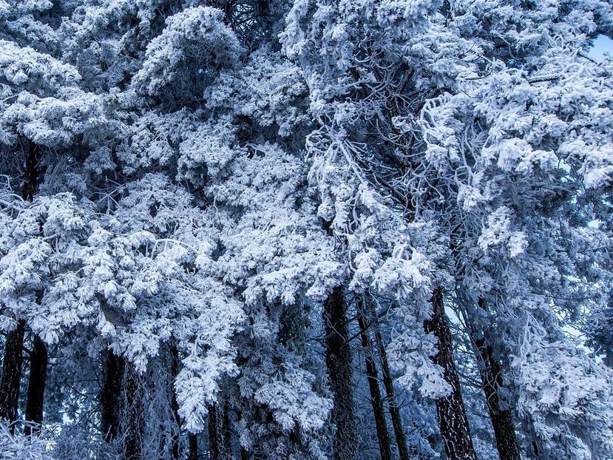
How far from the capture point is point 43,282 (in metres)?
7.25

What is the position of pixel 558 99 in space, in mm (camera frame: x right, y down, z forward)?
(2588, -1421, 7753)

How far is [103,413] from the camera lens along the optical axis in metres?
11.0

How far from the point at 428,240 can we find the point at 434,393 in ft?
6.42

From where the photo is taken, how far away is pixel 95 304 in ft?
23.4

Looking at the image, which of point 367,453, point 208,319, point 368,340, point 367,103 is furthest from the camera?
point 367,453

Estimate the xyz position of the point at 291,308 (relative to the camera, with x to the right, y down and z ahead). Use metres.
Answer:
(-0.37, 1.28, 10.61)

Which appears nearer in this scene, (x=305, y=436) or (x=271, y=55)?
(x=305, y=436)

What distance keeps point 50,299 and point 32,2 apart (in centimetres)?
501

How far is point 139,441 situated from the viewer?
9161 mm

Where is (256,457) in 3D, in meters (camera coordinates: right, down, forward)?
(-0.88, 3.57, 10.02)

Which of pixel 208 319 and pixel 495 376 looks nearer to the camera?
pixel 208 319

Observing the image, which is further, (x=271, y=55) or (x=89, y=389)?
(x=89, y=389)

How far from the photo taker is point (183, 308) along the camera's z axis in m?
8.08

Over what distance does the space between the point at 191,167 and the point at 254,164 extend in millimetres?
990

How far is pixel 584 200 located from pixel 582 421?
268 centimetres

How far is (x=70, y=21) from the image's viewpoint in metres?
10.5

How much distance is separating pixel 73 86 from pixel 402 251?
5.01 meters

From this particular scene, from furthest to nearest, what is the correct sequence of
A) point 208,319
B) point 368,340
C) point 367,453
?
point 367,453
point 368,340
point 208,319

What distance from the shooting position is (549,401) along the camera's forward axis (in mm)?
8468

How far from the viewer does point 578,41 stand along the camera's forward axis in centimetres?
987

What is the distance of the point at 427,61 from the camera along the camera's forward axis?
356 inches

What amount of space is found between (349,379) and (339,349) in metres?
0.52
